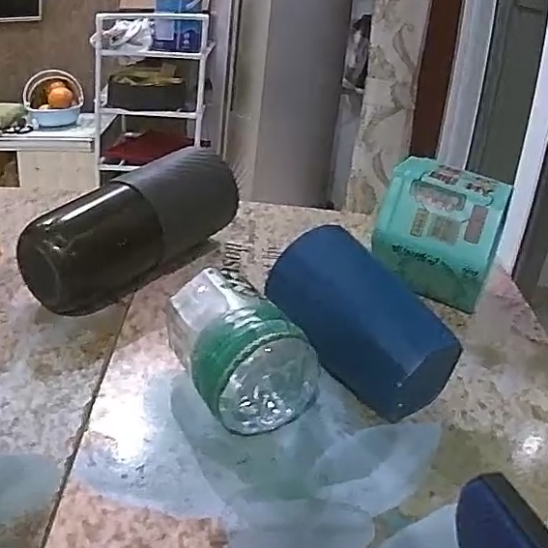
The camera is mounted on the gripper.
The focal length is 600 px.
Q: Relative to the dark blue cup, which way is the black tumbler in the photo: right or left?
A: Left
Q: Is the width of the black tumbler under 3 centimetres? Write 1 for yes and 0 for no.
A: 0
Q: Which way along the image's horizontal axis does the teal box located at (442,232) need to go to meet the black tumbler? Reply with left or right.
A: Left
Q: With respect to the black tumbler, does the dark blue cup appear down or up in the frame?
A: Down
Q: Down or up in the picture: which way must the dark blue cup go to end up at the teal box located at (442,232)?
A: Up
